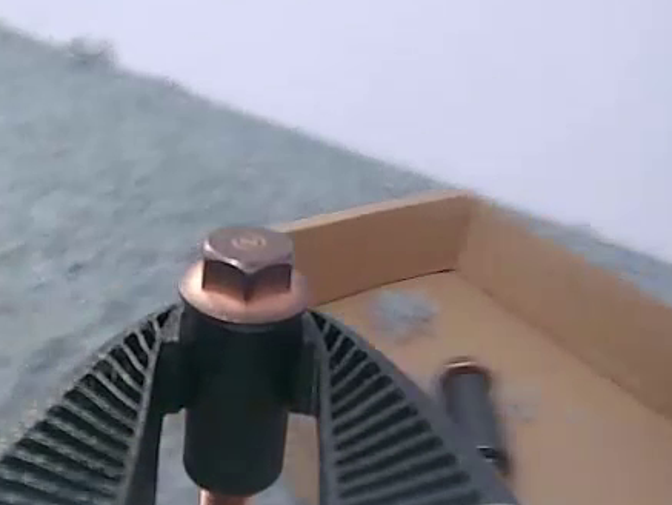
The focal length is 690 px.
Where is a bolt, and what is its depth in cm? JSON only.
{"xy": [248, 262], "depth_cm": 10.6}
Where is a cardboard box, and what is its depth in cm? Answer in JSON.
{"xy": [634, 434], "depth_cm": 25.0}
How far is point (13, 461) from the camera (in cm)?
8.3
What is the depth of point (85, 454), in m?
0.09
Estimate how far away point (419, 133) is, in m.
0.43
